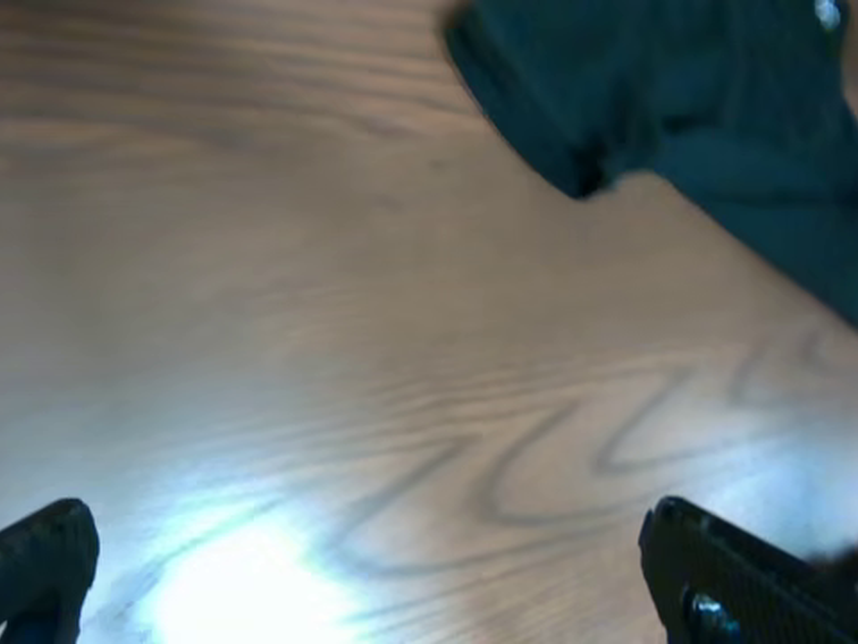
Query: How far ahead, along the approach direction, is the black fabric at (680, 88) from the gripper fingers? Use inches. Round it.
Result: 15 inches
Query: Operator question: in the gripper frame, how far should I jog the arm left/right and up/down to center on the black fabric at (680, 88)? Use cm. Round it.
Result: right: 22 centimeters / up: 4 centimeters
